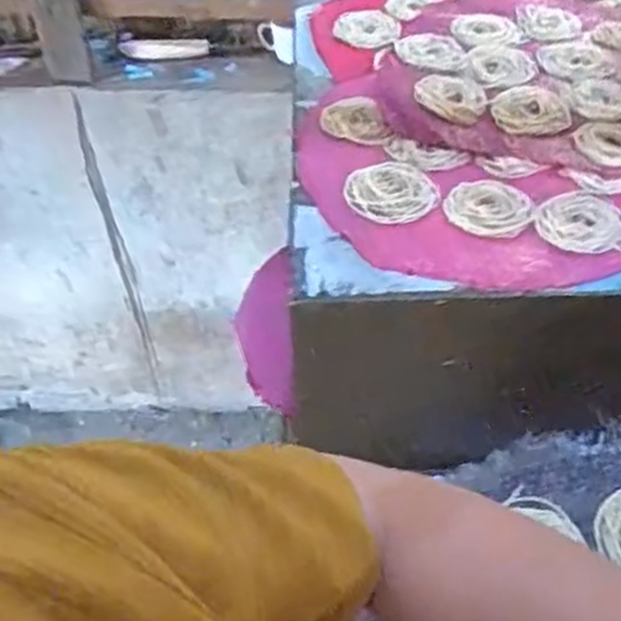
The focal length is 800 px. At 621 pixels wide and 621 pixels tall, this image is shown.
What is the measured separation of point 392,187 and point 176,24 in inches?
30.87

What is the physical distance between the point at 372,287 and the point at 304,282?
0.053 metres

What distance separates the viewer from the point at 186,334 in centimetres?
159.5

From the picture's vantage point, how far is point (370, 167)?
28.77 inches

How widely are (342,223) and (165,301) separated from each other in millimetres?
929

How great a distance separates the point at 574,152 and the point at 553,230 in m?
0.107

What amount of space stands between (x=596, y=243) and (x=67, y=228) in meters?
1.051

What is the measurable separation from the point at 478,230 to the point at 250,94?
65.4 cm

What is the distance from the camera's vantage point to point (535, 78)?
821 mm

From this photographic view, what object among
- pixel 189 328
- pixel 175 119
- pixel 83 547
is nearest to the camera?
pixel 83 547

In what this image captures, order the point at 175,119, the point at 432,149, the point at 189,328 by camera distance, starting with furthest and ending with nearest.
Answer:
the point at 189,328, the point at 175,119, the point at 432,149

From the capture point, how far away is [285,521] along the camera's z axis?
333mm

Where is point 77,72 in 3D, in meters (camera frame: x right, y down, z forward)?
(-0.337, -0.346, 1.234)

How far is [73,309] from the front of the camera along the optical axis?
5.157ft

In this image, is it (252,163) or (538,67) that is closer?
(538,67)

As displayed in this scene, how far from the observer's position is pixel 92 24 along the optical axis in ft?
4.124

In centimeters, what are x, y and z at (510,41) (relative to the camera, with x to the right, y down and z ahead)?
(22.0, -29.5, 88.2)

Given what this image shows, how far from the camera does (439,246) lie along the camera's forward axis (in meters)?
0.657

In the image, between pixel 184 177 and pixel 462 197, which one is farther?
pixel 184 177

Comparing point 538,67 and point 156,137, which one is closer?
point 538,67

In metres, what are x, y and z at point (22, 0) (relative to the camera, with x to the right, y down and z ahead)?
(-0.411, -0.445, 1.231)

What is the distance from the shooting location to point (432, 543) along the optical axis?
0.351 metres

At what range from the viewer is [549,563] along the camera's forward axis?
36.0 centimetres
